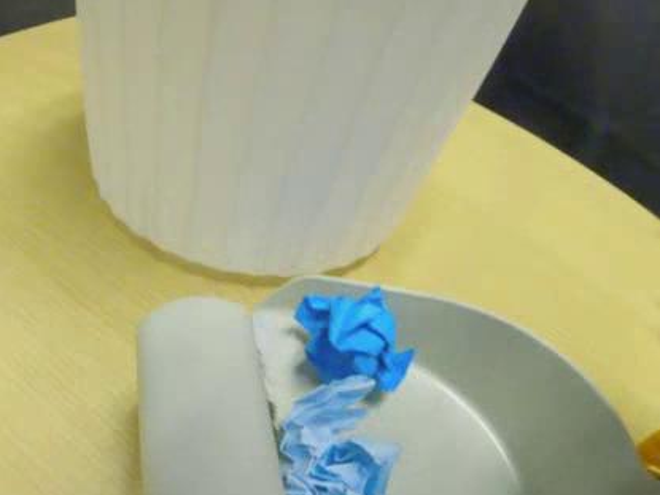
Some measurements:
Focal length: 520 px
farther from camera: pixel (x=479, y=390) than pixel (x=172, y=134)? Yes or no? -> Yes.
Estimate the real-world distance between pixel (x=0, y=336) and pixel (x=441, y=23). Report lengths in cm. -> I'd say 24.4 centimeters.
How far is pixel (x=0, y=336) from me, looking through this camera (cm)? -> 20.0 centimeters or so.
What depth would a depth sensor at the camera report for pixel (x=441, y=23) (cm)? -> 16.9 centimeters or so.
